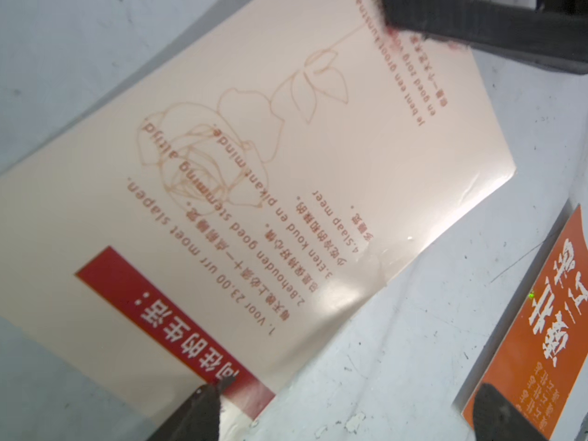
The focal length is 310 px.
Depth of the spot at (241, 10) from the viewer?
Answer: 9.2 cm
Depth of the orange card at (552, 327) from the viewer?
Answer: 17.8 cm
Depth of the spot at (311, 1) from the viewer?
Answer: 9.7 cm
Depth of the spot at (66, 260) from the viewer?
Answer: 8.3 cm
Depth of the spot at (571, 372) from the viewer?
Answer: 19.3 cm
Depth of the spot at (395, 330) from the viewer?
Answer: 12.7 cm
